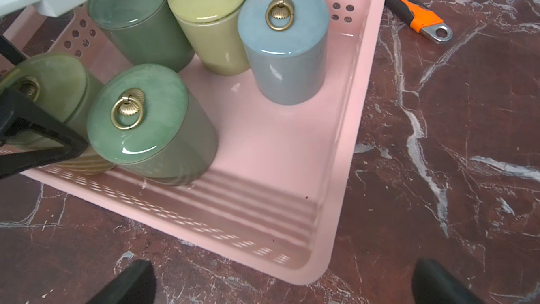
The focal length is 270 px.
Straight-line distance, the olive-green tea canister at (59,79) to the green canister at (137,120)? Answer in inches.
about 3.2 inches
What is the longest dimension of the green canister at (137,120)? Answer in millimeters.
about 108 millimeters
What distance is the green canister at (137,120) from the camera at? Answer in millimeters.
about 196 millimeters
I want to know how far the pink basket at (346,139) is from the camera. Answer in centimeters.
about 19.1 centimeters
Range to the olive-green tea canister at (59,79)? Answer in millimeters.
about 217 millimeters
